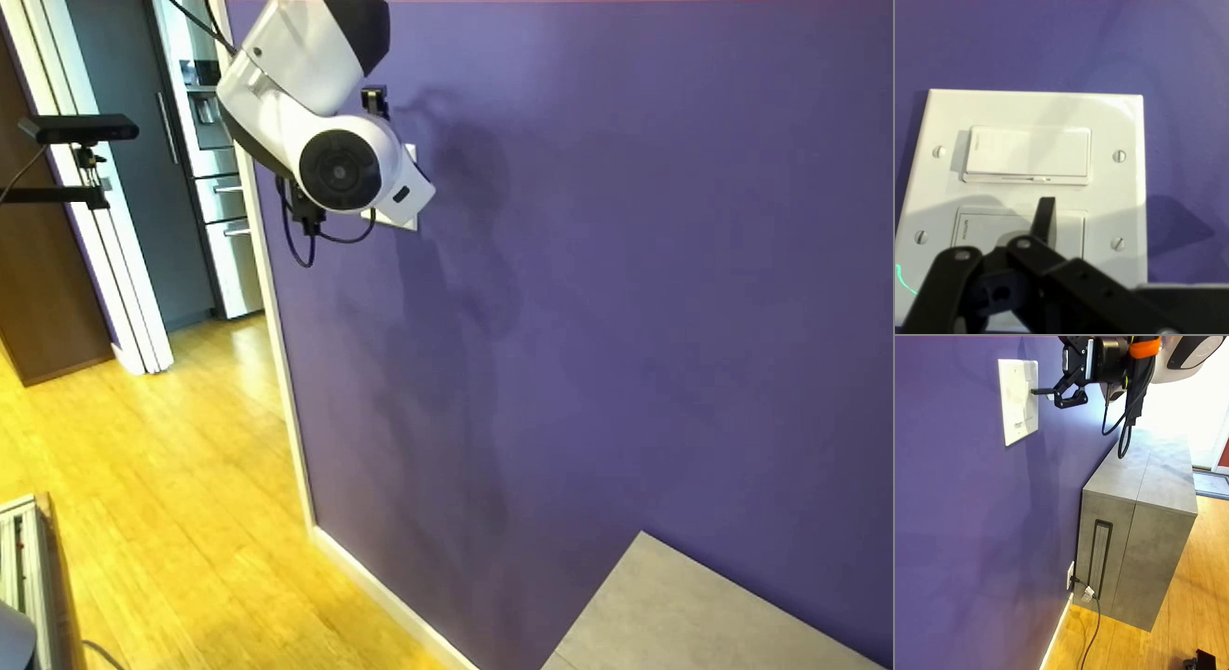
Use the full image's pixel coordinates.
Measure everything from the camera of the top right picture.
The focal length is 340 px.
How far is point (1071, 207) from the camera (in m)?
0.171
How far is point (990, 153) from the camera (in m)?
0.180
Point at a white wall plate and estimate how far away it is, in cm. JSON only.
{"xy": [1111, 199], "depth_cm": 17.2}
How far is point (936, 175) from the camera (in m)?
0.180
